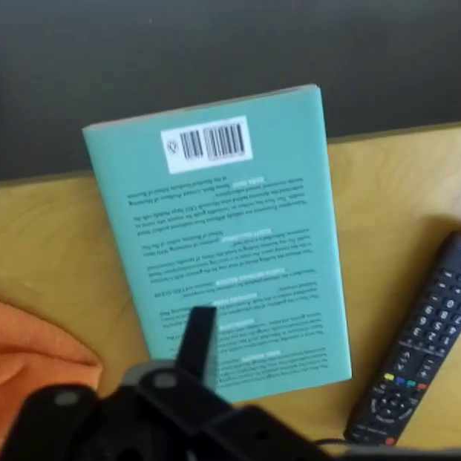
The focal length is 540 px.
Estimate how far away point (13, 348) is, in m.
0.428
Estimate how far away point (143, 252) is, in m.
0.392
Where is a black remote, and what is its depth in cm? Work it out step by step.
Position in the image: (427, 334)
Edge pixels: (400, 328), (447, 355)
Size in pixels = √((447 − 400)² + (355 − 328)²) = 54 px
True size ≈ 4.8 cm
Depth = focal length × true size / size in pixels = 540 × 4.8 / 54 = 48.0 cm
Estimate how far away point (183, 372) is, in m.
0.118
